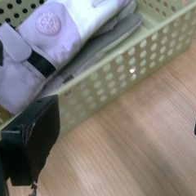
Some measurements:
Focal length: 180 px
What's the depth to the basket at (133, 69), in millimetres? That's 200 millimetres.
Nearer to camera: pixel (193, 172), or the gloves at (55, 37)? Pixel (193, 172) is closer to the camera.
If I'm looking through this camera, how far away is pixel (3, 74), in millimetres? 207 millimetres or so.
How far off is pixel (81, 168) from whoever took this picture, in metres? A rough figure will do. About 0.20 metres from the camera.
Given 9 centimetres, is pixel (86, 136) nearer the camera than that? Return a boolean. False
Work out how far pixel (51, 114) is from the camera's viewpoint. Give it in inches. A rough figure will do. About 3 inches.
